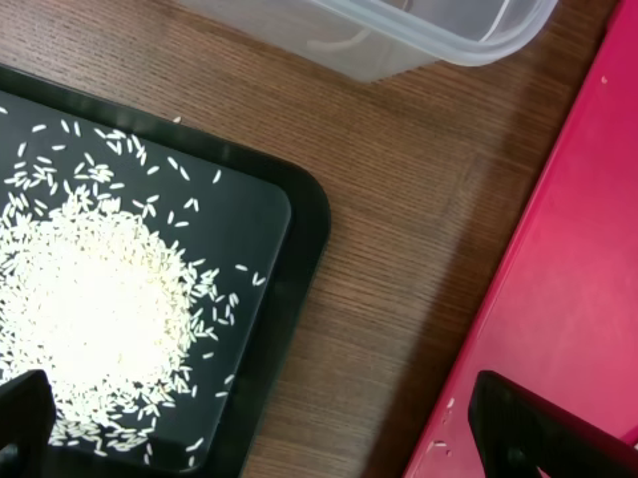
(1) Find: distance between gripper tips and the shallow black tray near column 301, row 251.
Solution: The gap is 12.5 cm.
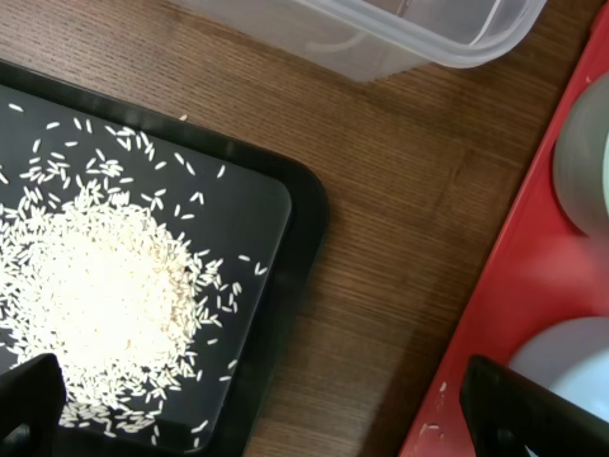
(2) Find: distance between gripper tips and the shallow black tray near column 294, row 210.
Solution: The gap is 12.9 cm.
